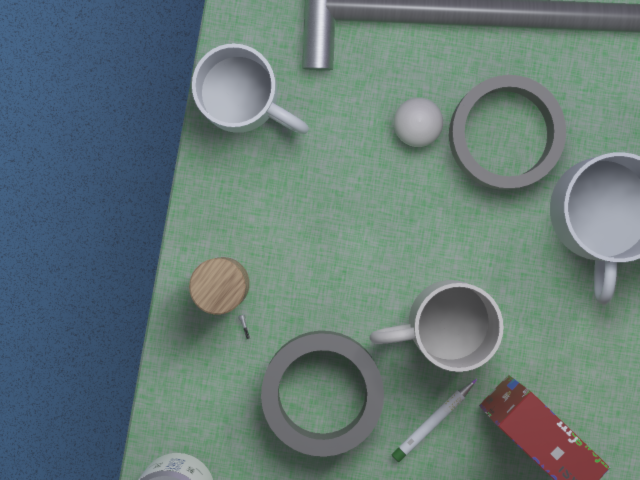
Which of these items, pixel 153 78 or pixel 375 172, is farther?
pixel 153 78

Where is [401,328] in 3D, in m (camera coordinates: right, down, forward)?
(0.070, 0.076, 1.505)

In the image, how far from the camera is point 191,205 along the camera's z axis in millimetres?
1532

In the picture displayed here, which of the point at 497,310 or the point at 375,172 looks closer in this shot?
the point at 497,310

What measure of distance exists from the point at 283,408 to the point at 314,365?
46mm

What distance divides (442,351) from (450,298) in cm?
4.7

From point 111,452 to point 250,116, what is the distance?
2.775 ft

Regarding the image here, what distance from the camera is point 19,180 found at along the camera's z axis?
225.3cm

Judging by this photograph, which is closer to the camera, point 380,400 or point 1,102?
point 380,400

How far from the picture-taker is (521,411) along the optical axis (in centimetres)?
136.6

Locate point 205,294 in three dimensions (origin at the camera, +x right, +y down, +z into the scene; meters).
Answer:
(-0.094, 0.045, 1.443)

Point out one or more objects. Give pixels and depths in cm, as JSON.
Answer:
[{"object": "box", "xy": [541, 433], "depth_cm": 136.6}, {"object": "pen", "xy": [432, 422], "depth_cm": 152.3}]

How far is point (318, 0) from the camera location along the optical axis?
1.50 metres

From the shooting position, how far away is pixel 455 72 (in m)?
1.53

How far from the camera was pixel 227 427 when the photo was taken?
153.3 centimetres

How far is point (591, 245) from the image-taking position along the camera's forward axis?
5.014 ft

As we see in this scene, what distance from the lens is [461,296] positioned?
152.8 cm

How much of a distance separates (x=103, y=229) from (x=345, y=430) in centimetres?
82.5
